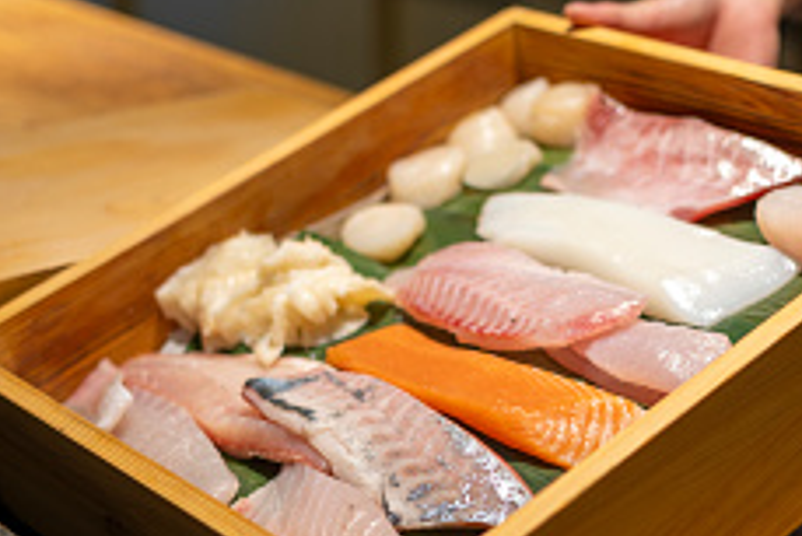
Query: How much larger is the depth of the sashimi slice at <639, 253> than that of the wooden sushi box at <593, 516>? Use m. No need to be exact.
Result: 0.2
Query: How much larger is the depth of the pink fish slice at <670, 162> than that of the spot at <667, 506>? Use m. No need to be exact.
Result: 0.3
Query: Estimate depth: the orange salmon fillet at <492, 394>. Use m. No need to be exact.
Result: 1.2
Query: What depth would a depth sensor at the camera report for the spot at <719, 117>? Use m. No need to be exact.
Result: 1.4
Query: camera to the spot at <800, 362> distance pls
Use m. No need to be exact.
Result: 1.1
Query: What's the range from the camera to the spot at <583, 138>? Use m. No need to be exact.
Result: 1.4
